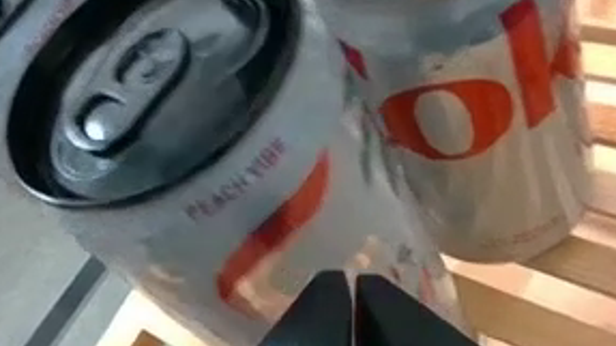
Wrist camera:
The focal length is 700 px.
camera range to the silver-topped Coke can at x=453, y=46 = 14.9 cm.
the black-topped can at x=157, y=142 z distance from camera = 10.3 cm.
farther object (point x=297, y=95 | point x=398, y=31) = Point x=398, y=31.
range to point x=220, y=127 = 10.0 cm.
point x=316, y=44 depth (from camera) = 10.8 cm.
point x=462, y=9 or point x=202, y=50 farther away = Point x=462, y=9.
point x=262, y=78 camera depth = 10.5 cm.
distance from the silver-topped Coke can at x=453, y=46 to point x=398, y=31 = 1.2 cm.
